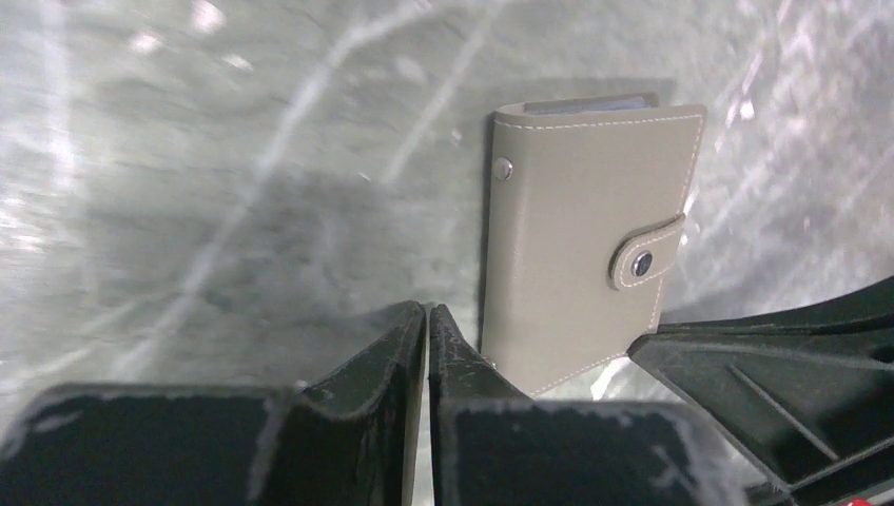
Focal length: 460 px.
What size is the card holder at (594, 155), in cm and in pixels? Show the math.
True size ≈ 10.4 cm
Edge pixels: (585, 371), (601, 97)
Apparent size = √((601 - 585)² + (371 - 97)²) = 274 px
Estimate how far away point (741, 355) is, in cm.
17.3
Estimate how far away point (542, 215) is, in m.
0.136
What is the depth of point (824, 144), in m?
0.236
